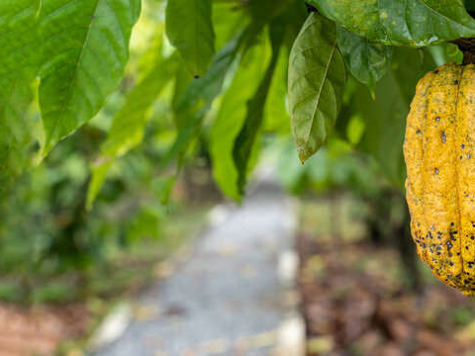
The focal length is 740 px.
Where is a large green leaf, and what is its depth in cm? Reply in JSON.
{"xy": [254, 113], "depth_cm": 80.6}
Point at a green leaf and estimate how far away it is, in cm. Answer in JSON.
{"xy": [235, 119], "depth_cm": 99.3}
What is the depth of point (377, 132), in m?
0.895
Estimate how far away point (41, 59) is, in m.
0.611
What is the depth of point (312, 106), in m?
0.633
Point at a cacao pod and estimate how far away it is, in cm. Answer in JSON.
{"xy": [468, 173], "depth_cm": 59.5}
